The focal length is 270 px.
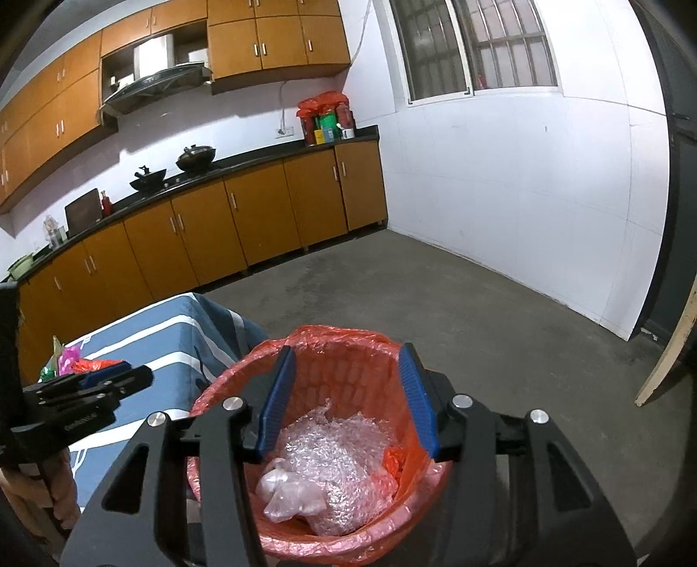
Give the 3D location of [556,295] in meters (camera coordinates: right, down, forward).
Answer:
(1.018, 0.061, 1.021)

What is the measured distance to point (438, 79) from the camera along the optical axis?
4.376 ft

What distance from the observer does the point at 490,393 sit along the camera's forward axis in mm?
733

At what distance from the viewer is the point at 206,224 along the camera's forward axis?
1.561 metres

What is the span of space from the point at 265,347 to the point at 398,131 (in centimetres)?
177.3

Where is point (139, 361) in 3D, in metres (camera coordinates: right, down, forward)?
(-0.367, 0.138, 0.353)

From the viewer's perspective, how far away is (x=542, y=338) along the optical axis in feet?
2.815

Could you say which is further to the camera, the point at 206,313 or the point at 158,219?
the point at 158,219

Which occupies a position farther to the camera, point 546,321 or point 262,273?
point 262,273

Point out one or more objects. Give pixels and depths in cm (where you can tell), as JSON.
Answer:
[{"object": "black counter", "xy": [244, 164], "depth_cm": 153.4}, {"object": "white wall", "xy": [523, 196], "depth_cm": 102.5}, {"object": "grey floor", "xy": [436, 297], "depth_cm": 126.8}, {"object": "barred window", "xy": [475, 48]}, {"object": "small clear plastic bag", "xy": [288, 493]}, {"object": "red bin", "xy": [349, 362], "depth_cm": 35.4}]

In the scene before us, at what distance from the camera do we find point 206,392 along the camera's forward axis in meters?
0.281

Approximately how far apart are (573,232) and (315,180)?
1.613m

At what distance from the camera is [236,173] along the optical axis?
1531 mm

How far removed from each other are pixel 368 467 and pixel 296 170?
177.6cm

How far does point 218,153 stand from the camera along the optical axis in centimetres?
185.6

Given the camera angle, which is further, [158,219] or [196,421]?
[158,219]

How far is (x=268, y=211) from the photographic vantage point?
172.8cm

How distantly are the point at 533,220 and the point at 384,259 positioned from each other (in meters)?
0.958
